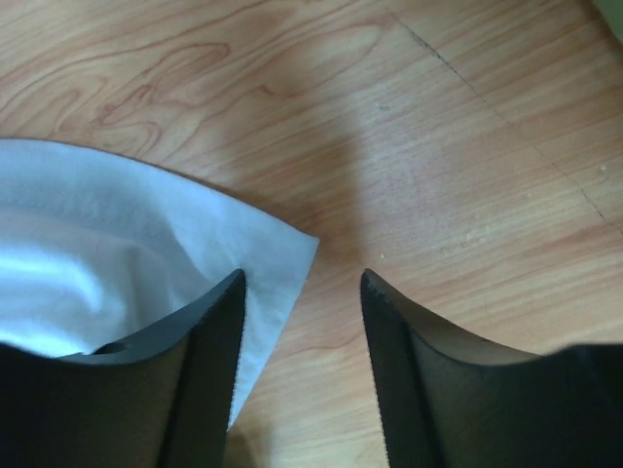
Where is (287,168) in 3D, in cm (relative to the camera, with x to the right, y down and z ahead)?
(-0.7, -2.4, 14.2)

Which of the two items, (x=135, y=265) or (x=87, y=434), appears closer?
(x=87, y=434)

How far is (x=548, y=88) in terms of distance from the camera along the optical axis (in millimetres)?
134

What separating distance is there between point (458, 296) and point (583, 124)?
0.081 meters

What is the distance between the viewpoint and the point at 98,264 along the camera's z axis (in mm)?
129

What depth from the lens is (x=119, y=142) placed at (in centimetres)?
13.7

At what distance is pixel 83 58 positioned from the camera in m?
0.127

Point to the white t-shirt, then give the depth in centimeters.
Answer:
(128, 245), 13.7 centimeters

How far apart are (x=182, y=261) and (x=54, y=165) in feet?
0.186

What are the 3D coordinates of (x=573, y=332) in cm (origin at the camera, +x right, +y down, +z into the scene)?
(12.2, 4.6, 17.1)

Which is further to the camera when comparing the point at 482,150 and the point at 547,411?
the point at 482,150

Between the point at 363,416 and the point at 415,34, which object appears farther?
the point at 363,416

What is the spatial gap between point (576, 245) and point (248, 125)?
14.2 cm

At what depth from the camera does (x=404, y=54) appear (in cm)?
13.0

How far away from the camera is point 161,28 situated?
125 mm

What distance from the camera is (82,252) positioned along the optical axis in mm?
130

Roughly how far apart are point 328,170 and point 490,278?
0.276 feet

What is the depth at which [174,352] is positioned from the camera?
7.4 centimetres
